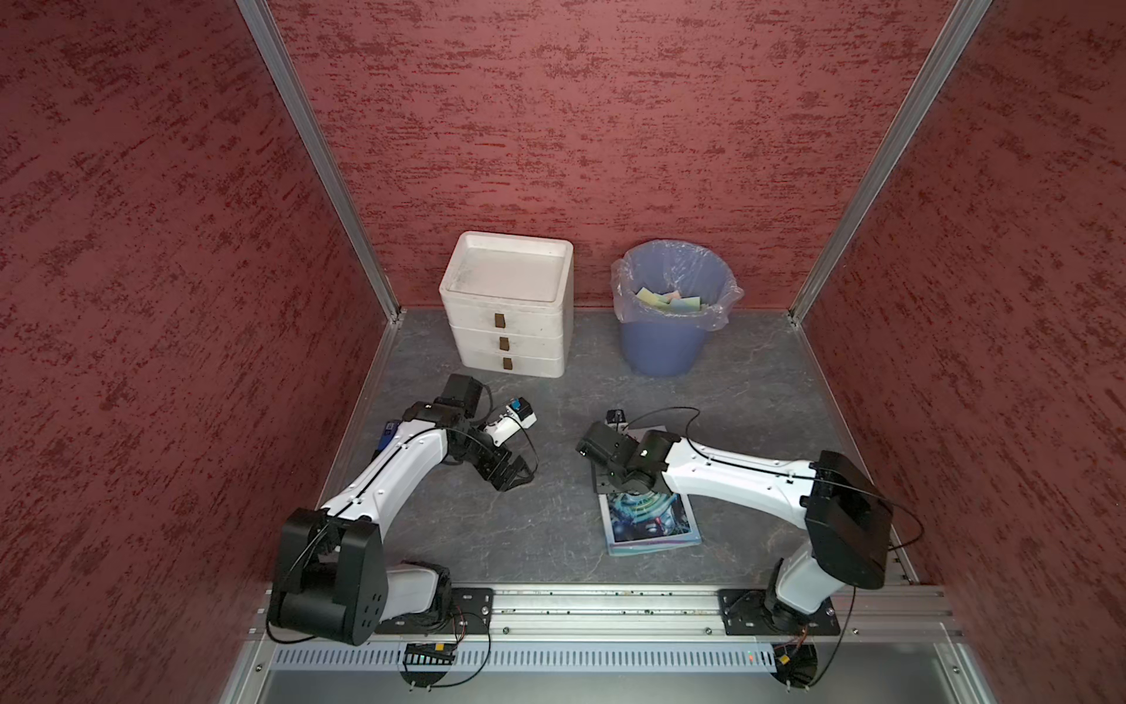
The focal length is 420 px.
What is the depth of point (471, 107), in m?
0.840
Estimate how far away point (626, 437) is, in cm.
66.0
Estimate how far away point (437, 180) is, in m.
0.960
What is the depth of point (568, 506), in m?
0.878
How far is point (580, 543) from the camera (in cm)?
83.1
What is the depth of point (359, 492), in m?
0.468
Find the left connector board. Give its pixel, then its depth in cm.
(414, 653), 73.6 cm
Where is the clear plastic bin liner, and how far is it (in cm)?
(662, 281), 106.3 cm
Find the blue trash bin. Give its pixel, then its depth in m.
(662, 344), 0.983 m
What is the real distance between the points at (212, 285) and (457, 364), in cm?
53.4
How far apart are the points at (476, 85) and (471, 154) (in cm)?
13.6
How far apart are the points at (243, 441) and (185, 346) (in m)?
0.192
